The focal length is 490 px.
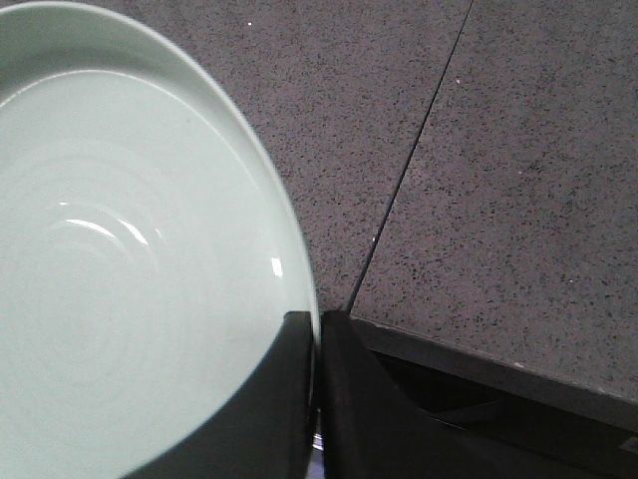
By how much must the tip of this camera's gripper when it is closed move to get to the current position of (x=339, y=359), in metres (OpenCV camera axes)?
(0.004, -0.005, -0.028)

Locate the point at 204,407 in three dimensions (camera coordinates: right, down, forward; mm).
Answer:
(-33, 54, 146)

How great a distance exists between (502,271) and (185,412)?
23.5 cm

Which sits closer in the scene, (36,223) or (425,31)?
(36,223)

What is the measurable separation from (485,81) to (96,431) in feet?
1.28

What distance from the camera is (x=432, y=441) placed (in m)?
0.07

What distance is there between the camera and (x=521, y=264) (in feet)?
1.05

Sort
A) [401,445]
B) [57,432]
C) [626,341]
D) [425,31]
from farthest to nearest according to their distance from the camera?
1. [425,31]
2. [626,341]
3. [57,432]
4. [401,445]

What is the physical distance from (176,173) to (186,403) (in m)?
0.07

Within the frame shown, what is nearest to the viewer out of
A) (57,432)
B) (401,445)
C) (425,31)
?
(401,445)

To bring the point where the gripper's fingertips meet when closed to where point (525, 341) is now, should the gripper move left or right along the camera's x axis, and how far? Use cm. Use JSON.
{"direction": "right", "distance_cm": 12.3}

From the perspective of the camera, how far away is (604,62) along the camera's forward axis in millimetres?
418

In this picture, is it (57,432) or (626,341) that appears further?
(626,341)

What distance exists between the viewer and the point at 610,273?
313 millimetres

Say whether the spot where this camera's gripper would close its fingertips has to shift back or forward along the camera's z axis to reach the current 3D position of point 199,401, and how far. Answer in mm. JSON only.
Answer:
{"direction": "forward", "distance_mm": 27}

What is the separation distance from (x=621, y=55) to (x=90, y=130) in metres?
0.43

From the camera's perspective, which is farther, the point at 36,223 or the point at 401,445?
the point at 36,223

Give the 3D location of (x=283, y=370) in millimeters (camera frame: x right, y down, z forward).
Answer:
(-6, 26, 87)

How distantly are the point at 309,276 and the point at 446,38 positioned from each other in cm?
40.0

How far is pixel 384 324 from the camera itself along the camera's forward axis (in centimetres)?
30.7

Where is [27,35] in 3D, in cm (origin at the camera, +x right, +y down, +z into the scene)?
(-8.6, -5.7, 14.9)

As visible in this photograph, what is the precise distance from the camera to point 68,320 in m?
0.16

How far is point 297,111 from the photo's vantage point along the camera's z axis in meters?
0.43

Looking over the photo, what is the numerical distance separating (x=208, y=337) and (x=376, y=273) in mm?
191

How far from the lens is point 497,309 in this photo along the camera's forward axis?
30.5 centimetres

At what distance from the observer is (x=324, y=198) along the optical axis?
0.36 metres

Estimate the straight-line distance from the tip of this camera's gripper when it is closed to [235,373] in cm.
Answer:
3.7
